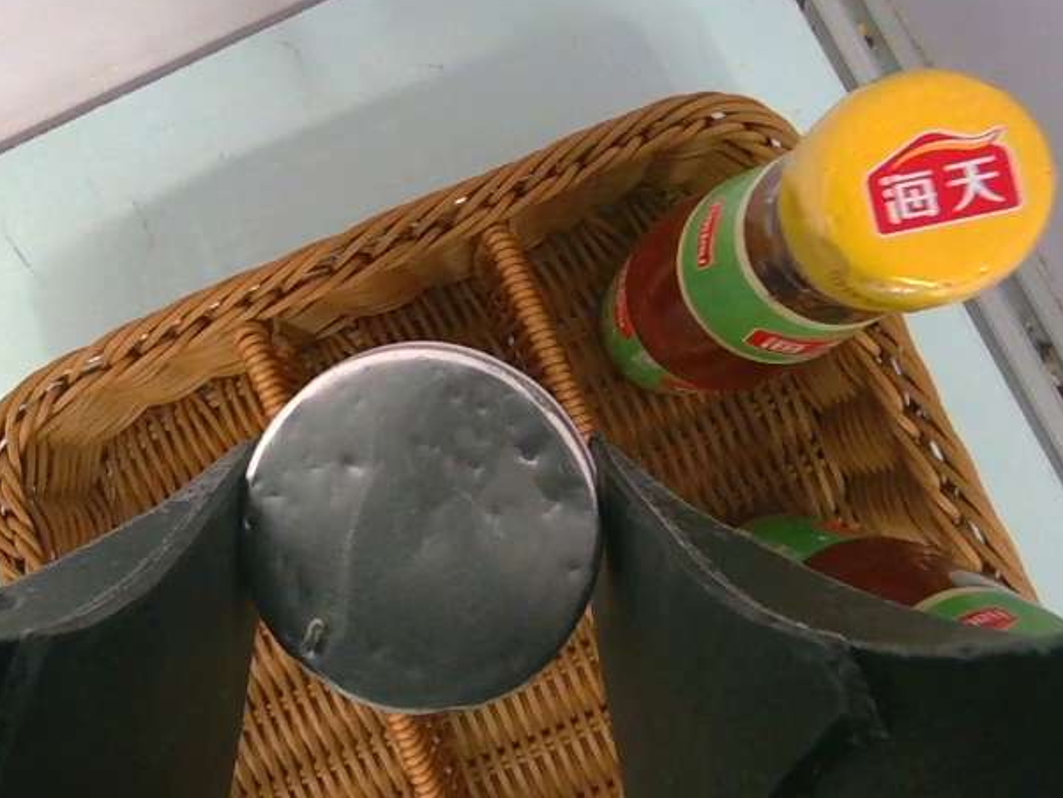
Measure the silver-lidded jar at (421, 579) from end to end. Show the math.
True size ≈ 5.5 cm
Edge pixels: (421, 343), (421, 710)
Size in the image = 710 - 343 = 367 px
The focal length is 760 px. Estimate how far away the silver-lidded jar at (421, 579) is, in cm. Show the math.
Depth = focal length · true size / size in the image = 760 · 5.5 / 367 = 11.4 cm
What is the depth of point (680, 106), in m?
0.244
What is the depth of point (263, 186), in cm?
31.9
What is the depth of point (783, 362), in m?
0.162
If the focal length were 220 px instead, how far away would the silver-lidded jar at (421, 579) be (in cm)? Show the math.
Depth = focal length · true size / size in the image = 220 · 5.5 / 367 = 3.3 cm
